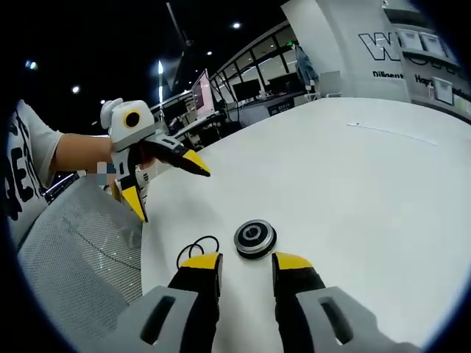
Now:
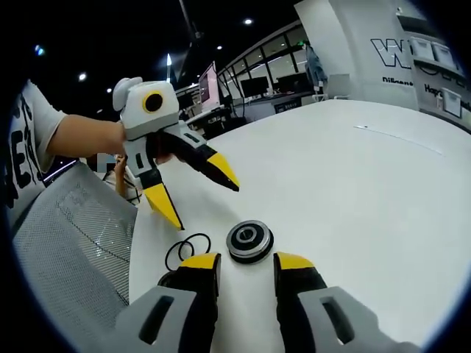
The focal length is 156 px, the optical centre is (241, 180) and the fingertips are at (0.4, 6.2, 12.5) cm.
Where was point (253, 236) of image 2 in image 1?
[258, 234]
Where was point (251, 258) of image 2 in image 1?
[257, 254]
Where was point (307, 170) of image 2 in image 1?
[303, 170]
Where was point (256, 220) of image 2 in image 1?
[260, 220]
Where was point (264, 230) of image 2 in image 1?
[268, 228]
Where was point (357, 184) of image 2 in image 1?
[351, 180]
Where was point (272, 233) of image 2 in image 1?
[275, 231]
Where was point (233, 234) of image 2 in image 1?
[240, 232]
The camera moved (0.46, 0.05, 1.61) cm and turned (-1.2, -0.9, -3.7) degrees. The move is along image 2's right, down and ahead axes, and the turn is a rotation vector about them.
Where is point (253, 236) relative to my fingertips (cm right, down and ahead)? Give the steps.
In image 1: (258, 234)
Lens distortion: small
Without the rotation = (258, 234) rotated by (1.2, 0.9, 3.7) degrees = (257, 232)
Parallax in x = 257 - 253 = 4 px, too small to triangulate
Depth: about 13.2 cm
Right of the camera: about 1.0 cm
Down from the camera: about 4.9 cm
Offset = (right, down, depth) - fingertips = (1.0, 4.9, 13.2) - (0.4, 6.2, 12.5) = (0.6, -1.3, 0.7) cm
Between the fingers? maybe
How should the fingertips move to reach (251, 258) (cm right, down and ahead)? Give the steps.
In image 1: (257, 254)
Lens distortion: small
Without the rotation = (257, 254) rotated by (1.2, 0.9, 3.7) degrees = (255, 251)
Parallax in y = 251 - 258 = -7 px, too small to triangulate
Depth: about 12.3 cm
Right of the camera: about 0.9 cm
Down from the camera: about 6.7 cm
Offset = (right, down, depth) - fingertips = (0.9, 6.7, 12.3) - (0.4, 6.2, 12.5) = (0.5, 0.5, -0.2) cm
Between the fingers? yes
